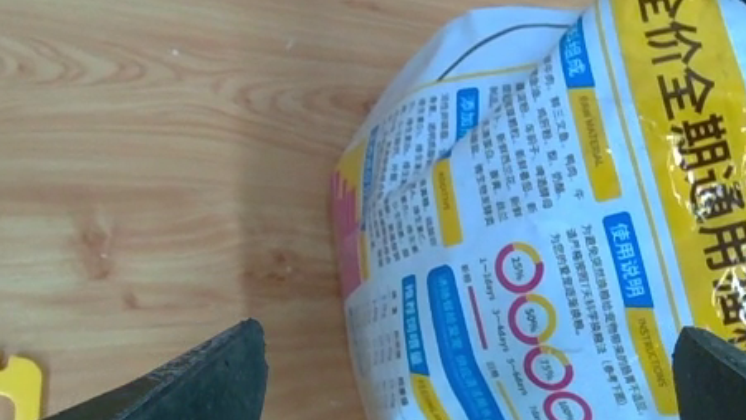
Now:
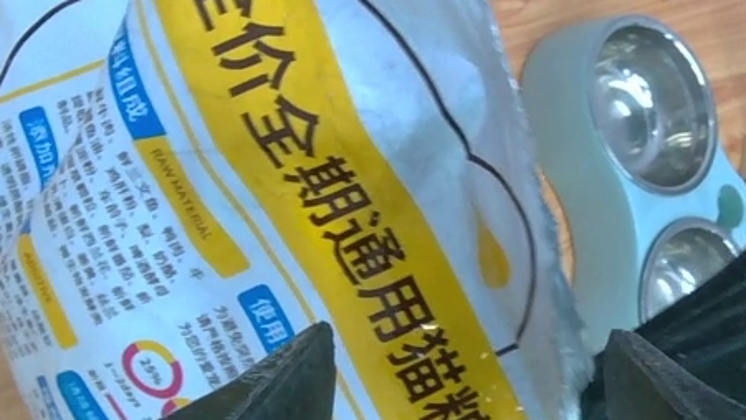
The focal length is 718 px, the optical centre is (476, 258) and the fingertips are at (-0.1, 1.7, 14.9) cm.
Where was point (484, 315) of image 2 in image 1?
out of view
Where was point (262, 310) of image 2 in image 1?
[619, 232]
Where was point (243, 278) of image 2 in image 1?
[613, 204]
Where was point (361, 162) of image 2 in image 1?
[734, 123]
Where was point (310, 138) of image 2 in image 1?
[703, 97]
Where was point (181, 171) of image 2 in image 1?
[597, 113]
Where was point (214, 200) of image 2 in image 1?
[614, 138]
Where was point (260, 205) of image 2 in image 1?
[646, 147]
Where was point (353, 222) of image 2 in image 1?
[711, 172]
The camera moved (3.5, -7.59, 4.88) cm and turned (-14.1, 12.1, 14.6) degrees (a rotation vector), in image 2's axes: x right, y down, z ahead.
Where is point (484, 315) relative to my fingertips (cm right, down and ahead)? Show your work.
In image 1: out of view, so can't triangulate
Depth by eye ≈ 15.8 cm
Right of the camera = (x - centre x) * depth / focal length = (484 - 476) * 15.8 / 718 = 0.2 cm
Down from the camera = (y - centre y) * depth / focal length = (315 - 258) * 15.8 / 718 = 1.3 cm
Offset = (right, down, depth) - fingertips = (0.2, 1.3, 15.8) - (-0.1, 1.7, 14.9) = (0.3, -0.4, 0.9) cm
Between the fingers? maybe
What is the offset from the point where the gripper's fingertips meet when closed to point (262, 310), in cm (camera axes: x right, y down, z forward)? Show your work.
In image 1: (619, 232)
Lens distortion: small
Corrected for the turn = (619, 232) rotated by (14.1, -12.1, -14.6) degrees = (435, 36)
Shift in y = 36 - 310 = -274 px
Pixels from centre = 36 - 258 = -222 px
Depth = (focal length * move down - pixels from centre * move ahead) / shift = (718 * (-7.59) - (-222) * 4.88) / (-274) = (-5449.62 - (-1083.36)) / (-274) = -4366.26 / (-274) = 15.9 cm
Right of the camera = (x - centre x) * depth / focal length = (262 - 476) * 15.9 / 718 = -4.7 cm
Down from the camera = (y - centre y) * depth / focal length = (310 - 258) * 15.9 / 718 = 1.2 cm
Offset = (right, down, depth) - fingertips = (-4.7, 1.2, 15.9) - (-0.1, 1.7, 14.9) = (-4.6, -0.5, 1.0) cm
Between the fingers? maybe
